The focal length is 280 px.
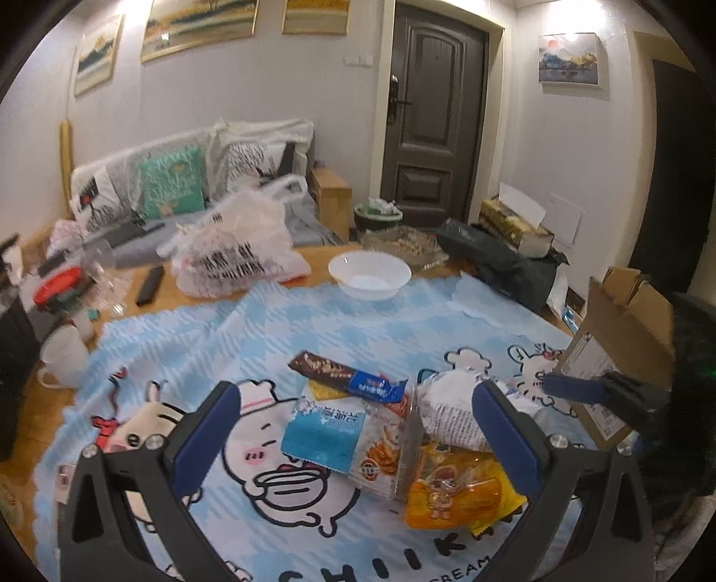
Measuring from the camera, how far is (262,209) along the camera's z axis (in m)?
0.387

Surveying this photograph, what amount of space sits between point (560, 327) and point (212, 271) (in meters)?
0.617

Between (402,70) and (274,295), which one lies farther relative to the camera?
(402,70)

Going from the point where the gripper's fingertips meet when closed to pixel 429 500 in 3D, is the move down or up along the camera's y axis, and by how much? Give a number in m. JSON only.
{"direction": "down", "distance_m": 0.108}

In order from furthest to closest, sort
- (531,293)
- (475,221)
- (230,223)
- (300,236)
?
(475,221), (300,236), (531,293), (230,223)

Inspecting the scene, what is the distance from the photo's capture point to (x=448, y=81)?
4.955 ft

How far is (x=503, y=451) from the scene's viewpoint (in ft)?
0.237

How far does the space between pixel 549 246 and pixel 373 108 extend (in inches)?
58.74

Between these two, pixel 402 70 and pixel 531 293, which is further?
pixel 402 70

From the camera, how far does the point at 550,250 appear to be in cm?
47.5

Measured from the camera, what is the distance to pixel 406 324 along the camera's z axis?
40.6cm

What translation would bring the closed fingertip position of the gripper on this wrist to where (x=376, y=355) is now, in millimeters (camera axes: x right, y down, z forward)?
(25, 32, 219)

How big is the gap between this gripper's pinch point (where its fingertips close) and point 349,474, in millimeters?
109

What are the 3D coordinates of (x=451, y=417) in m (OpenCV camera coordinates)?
(0.078, 0.094, 0.203)

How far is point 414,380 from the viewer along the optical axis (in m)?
0.315

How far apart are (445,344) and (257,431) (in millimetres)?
272

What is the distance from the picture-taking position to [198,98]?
1.085m

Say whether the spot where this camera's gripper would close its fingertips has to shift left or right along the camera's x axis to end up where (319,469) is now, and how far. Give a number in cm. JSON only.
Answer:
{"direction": "left", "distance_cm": 3.4}

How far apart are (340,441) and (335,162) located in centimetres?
168.4

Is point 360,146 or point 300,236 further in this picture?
point 360,146

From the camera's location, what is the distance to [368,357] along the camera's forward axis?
1.134ft

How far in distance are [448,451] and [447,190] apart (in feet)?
7.374

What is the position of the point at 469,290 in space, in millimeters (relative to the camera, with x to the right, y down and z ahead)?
(214, -24, 492)

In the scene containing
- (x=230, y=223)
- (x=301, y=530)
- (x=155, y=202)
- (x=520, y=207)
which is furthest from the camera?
(x=155, y=202)

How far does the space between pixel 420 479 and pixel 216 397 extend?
0.166 meters

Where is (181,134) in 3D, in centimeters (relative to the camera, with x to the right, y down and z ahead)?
(-101.3, -97.9, 111.6)

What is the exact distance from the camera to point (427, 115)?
5.469 feet
